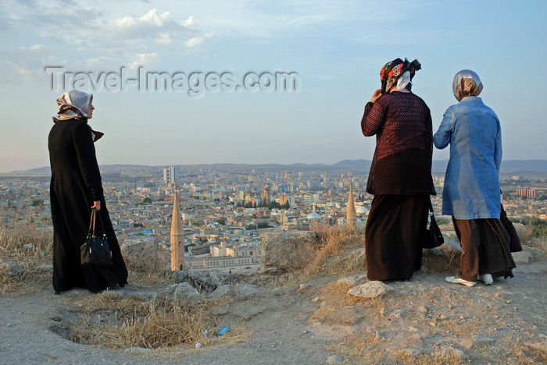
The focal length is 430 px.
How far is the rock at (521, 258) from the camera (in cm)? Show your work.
Endpoints: (513, 260), (533, 256)
Physical span ≈ 26.1 cm
Span in the image = sqrt((533 - 513)^2 + (260 - 256)^2) = 20 px
Distance = focal length * physical span / span in the image = 430 * 26.1 / 20 = 561.1 cm
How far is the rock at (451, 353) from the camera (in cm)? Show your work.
Endpoints: (435, 352), (468, 356)
Physical span ≈ 21.6 cm
Span in the image = sqrt((468 - 435)^2 + (356 - 352)^2) = 33 px
Distance = focal length * physical span / span in the image = 430 * 21.6 / 33 = 281.5 cm
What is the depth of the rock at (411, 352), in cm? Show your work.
Endpoints: (403, 351), (421, 352)
Physical span ≈ 12.0 cm
Span in the image = sqrt((421 - 403)^2 + (352 - 351)^2) = 18 px
Distance = focal length * physical span / span in the image = 430 * 12.0 / 18 = 286.7 cm
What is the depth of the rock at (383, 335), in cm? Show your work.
Endpoints: (375, 335), (390, 335)
Physical span ≈ 10.8 cm
Span in the image = 390 - 375 = 15 px
Distance = focal length * physical span / span in the image = 430 * 10.8 / 15 = 309.6 cm
